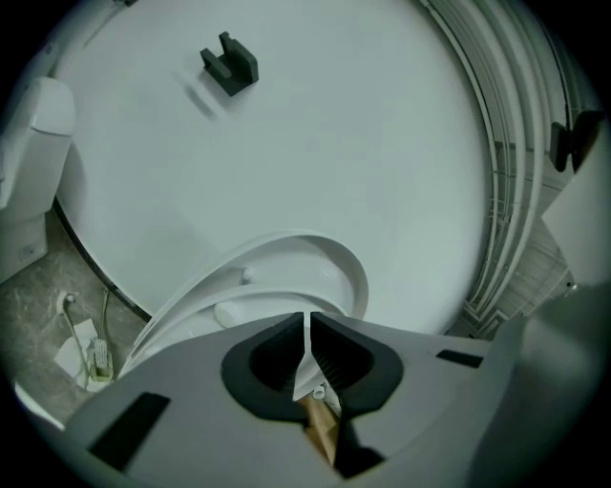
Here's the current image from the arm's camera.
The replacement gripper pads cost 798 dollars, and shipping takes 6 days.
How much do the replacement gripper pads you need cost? 798 dollars
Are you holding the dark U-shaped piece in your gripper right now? No, the dark U-shaped piece is lying on the white surface, away from my jaws.
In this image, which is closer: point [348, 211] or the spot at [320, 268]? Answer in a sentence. Looking at point [348, 211] and the spot at [320, 268], the camera sits closer to the spot at [320, 268].
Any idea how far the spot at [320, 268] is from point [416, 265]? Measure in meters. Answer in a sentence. The 3D distance between the spot at [320, 268] and point [416, 265] comes to 0.521 metres.
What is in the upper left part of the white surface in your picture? It is a small dark U-shaped piece that looks like a bracket.
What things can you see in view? I can see a large white surface, a dark U-shaped piece, a white curved dish-like object, a cable on the grey floor, and my gripper's black jaws.
